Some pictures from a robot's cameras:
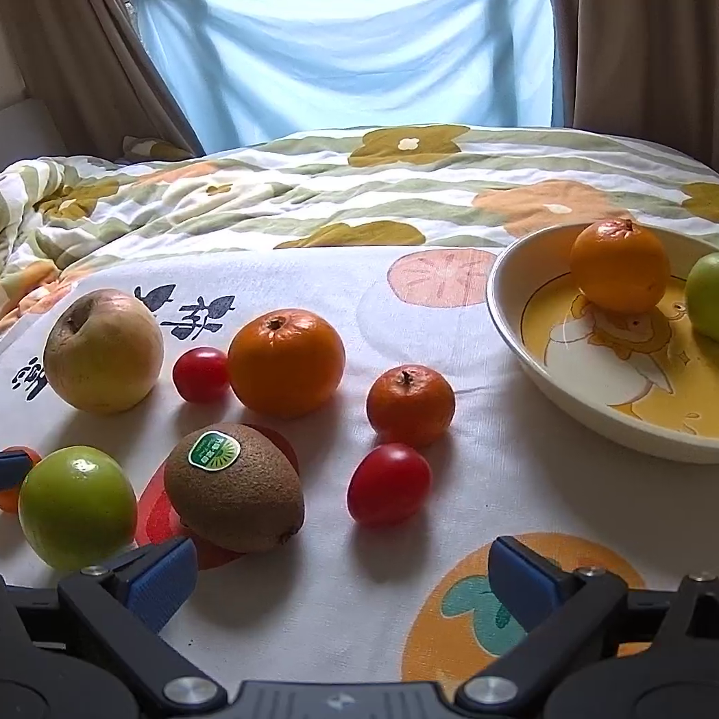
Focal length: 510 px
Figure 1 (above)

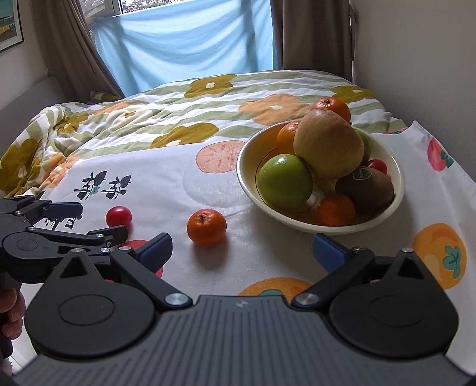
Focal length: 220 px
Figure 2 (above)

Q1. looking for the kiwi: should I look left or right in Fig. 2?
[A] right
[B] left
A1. [A] right

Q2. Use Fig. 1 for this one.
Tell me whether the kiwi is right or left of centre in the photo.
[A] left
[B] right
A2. [A] left

